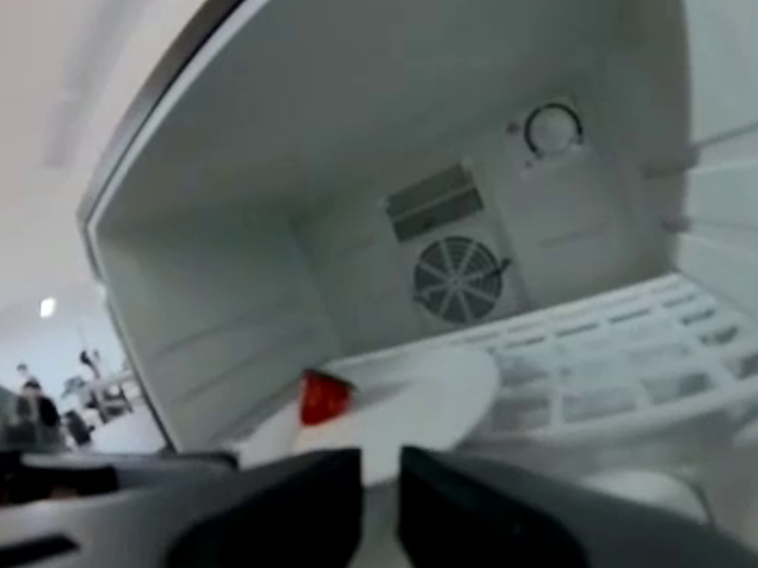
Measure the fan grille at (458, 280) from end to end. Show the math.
True size ≈ 8.1 cm
Opposite edges: (415, 266), (499, 294)
Size in pixels = √((499 - 415)² + (294 - 266)²) = 89 px
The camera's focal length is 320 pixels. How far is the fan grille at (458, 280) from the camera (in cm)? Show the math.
Depth = focal length · true size / size in pixels = 320 · 8.1 / 89 = 29.1 cm
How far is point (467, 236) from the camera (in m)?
0.28
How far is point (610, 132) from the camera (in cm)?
20.1
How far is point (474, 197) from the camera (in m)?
0.27
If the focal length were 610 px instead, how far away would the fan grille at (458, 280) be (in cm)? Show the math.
Depth = focal length · true size / size in pixels = 610 · 8.1 / 89 = 55.5 cm
